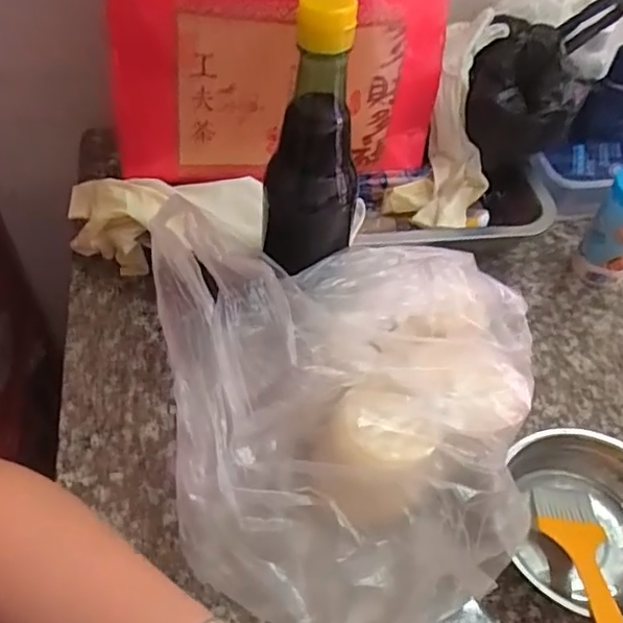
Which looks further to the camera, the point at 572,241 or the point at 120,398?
the point at 572,241

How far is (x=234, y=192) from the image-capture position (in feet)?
1.663

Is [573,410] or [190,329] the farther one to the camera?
[573,410]

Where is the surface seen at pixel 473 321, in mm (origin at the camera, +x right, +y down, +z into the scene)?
(99, 9, 385)

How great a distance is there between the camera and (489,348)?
1.201 ft

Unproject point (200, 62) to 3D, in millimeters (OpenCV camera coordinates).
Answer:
(-78, -169, 443)

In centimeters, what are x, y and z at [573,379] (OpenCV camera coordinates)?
(20.3, 5.5, 48.1)

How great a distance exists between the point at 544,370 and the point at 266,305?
249mm

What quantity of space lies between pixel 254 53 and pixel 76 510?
12.92 inches

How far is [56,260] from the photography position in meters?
0.797

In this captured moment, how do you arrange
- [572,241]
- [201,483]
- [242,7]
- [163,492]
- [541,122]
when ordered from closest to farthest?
[201,483] < [163,492] < [242,7] < [541,122] < [572,241]

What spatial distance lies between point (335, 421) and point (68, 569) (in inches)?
6.55

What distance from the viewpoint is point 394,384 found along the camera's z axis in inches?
14.00

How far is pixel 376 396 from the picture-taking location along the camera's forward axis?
0.355 meters

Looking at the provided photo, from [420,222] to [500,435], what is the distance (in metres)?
0.235

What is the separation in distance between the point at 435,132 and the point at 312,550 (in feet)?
1.225

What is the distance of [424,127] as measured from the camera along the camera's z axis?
547mm

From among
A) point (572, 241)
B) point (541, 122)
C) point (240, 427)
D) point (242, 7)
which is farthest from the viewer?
point (572, 241)

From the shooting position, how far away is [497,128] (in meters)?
0.522

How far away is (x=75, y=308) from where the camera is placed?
49.3 cm

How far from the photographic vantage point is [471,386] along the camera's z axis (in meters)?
0.371

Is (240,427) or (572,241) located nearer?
(240,427)

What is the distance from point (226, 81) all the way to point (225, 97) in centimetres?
1.1
